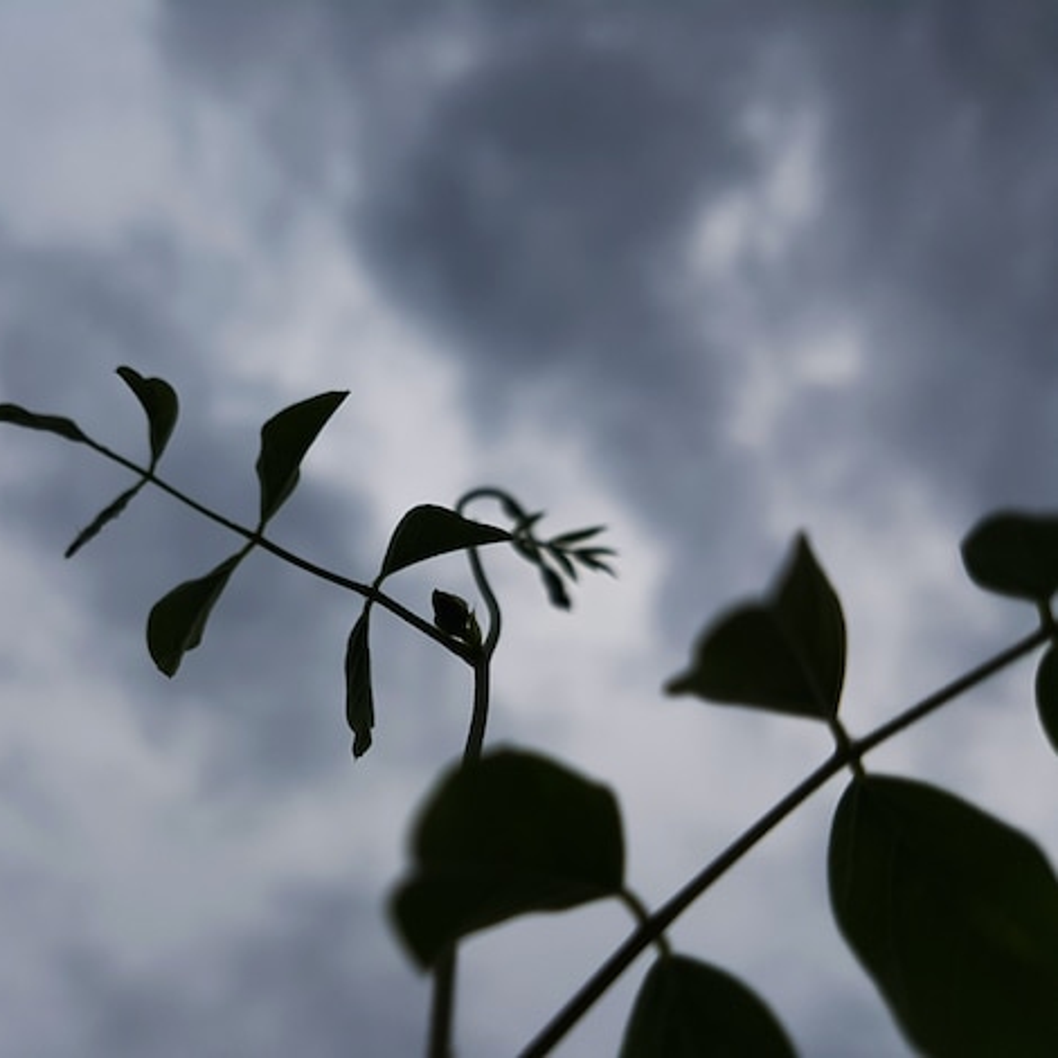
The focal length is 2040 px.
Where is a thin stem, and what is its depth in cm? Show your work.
Location: (289, 554)
Edges: (82, 442), (469, 653)
Apparent size = √((469 - 82)² + (653 - 442)²) = 441 px
Actual size ≈ 7.8 cm
Depth = focal length · actual size / apparent size = 2040 · 7.8 / 441 = 36.1 cm
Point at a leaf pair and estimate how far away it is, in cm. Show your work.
Location: (275, 491)
Edges: (156, 665), (329, 392)
Apparent size = √((329 - 156)² + (665 - 392)²) = 323 px
Actual size ≈ 5.8 cm
Depth = focal length · actual size / apparent size = 2040 · 5.8 / 323 = 36.6 cm
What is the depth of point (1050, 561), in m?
0.26
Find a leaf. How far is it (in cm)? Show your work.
Location: (505, 849)
Edges: (392, 910), (611, 793)
Apparent size = √((611 - 392)² + (910 - 793)²) = 248 px
Actual size ≈ 3.0 cm
Depth = focal length · actual size / apparent size = 2040 · 3.0 / 248 = 24.7 cm
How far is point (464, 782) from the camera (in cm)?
24.5
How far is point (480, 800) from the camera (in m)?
0.25
